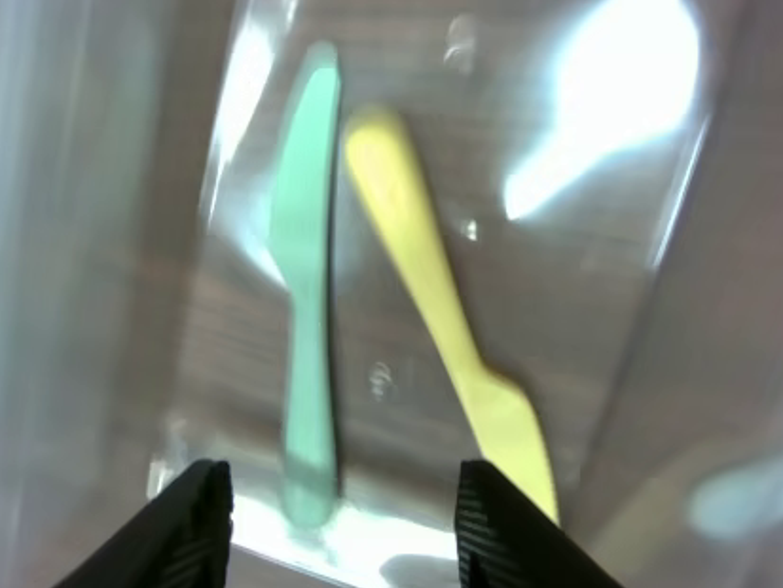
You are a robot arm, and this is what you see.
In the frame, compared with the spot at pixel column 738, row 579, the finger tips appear higher.
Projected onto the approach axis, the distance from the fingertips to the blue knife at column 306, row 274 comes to 13.8 centimetres.
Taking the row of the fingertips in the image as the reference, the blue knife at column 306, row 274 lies above it.
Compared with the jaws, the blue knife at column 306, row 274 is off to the left.
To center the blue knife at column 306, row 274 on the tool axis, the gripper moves 1.1 centimetres to the left and 2.6 centimetres down.
